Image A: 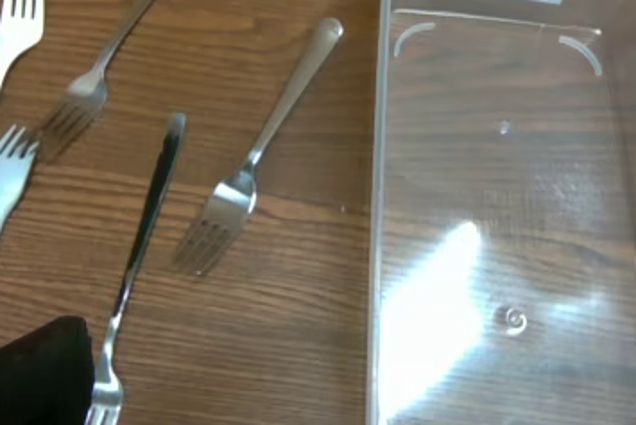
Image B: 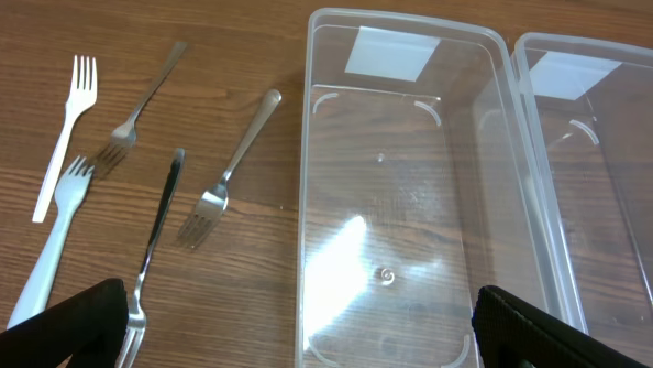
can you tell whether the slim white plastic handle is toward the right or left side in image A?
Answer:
left
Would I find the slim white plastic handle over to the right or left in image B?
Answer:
left
